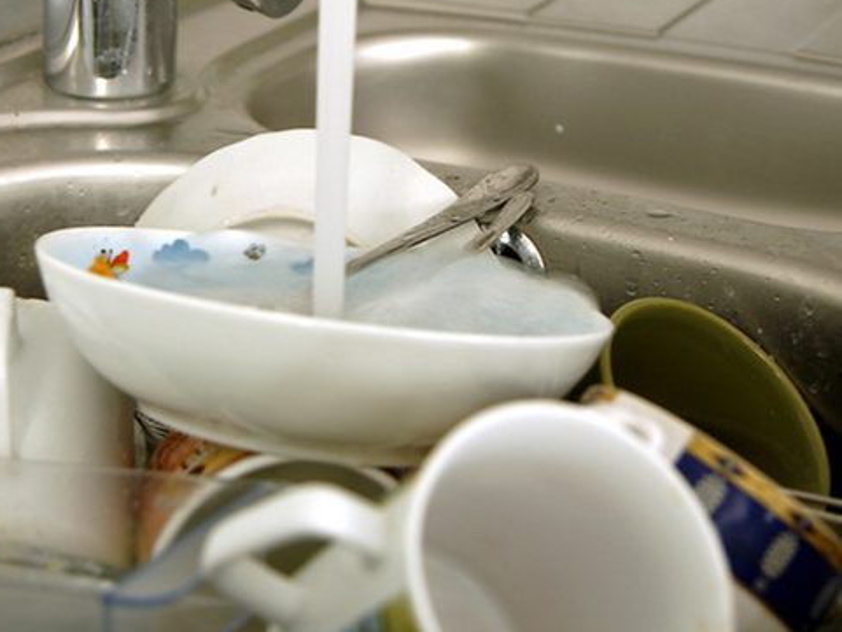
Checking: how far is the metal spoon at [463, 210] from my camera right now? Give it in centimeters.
102.3 centimeters
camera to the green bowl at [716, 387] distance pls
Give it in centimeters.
98.2 centimeters
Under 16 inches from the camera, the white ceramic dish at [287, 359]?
No
